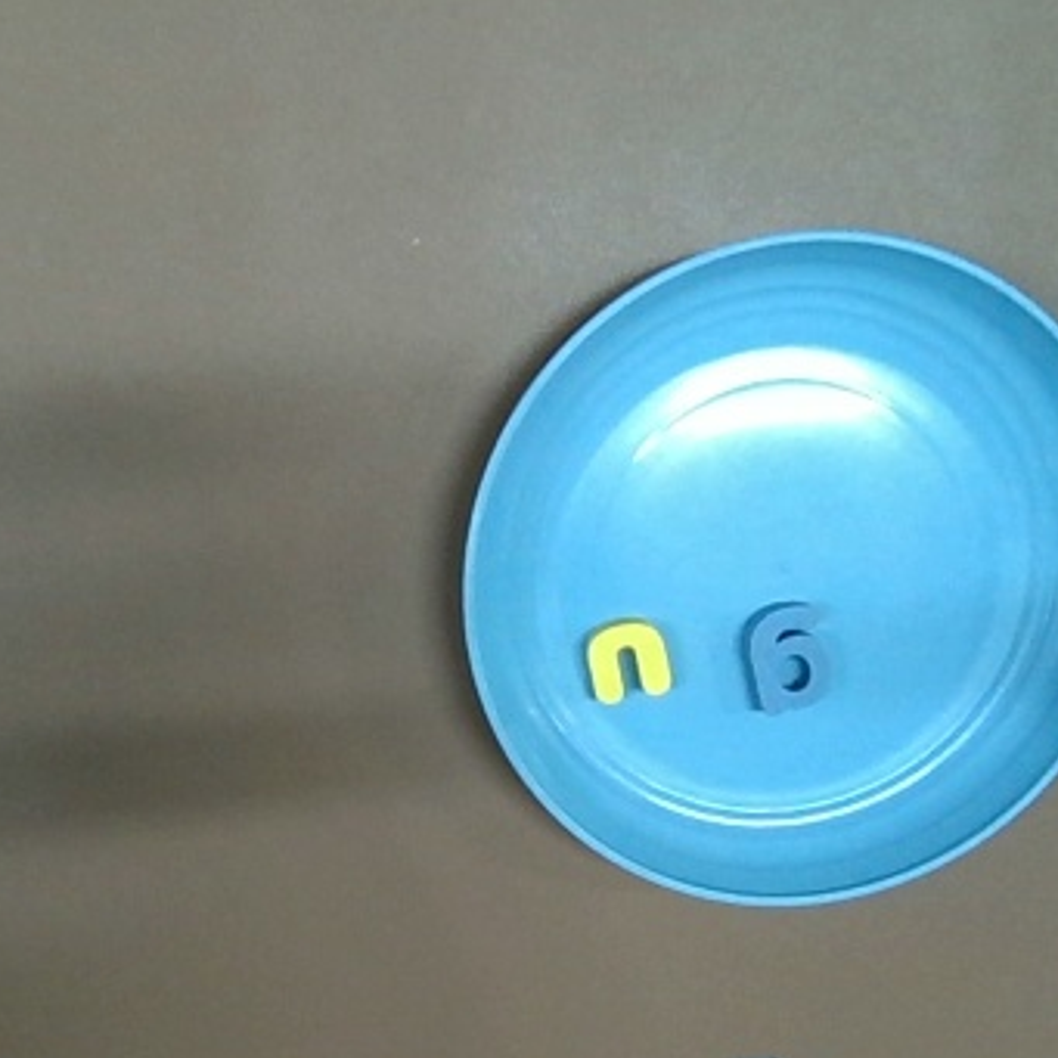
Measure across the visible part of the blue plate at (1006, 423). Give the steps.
Real size ≈ 19.8 cm
Edge pixels: (803, 234), (803, 904)
Size in pixels = 904 − 234 = 670 px
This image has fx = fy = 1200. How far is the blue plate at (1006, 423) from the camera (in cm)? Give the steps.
Depth = focal length × real size ÷ size in pixels = 1200 × 19.8 ÷ 670 = 35.5 cm
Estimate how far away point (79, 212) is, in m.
0.34
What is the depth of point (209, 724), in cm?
37.5
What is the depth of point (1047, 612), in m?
0.36
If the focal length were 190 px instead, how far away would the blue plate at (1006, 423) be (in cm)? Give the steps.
Depth = focal length × real size ÷ size in pixels = 190 × 19.8 ÷ 670 = 5.6 cm
